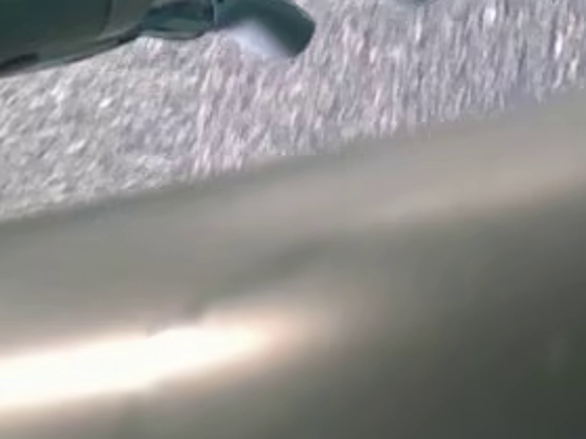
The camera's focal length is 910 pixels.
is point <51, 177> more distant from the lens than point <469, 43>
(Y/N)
Y

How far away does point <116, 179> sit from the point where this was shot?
79 centimeters

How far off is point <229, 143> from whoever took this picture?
75 centimeters

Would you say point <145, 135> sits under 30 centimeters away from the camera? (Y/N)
N

